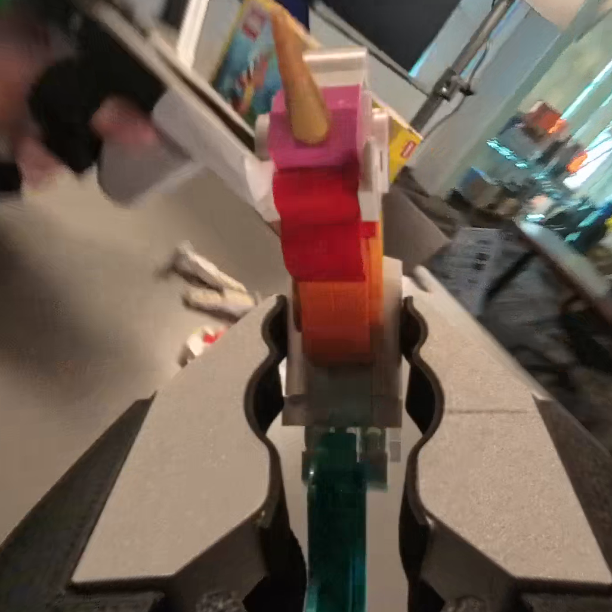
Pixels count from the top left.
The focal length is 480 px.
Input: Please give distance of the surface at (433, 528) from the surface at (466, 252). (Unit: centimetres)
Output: Somewhere around 254.8 cm.
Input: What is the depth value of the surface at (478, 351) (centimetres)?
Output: Estimated at 10.5 cm.
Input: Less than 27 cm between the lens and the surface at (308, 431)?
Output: Yes.
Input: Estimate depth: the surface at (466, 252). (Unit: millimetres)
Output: The camera is 2457 mm from the surface at (466, 252).
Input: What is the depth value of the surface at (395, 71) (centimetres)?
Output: Close to 434.4 cm.
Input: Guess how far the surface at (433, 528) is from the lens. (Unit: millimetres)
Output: I'd estimate 66 mm.
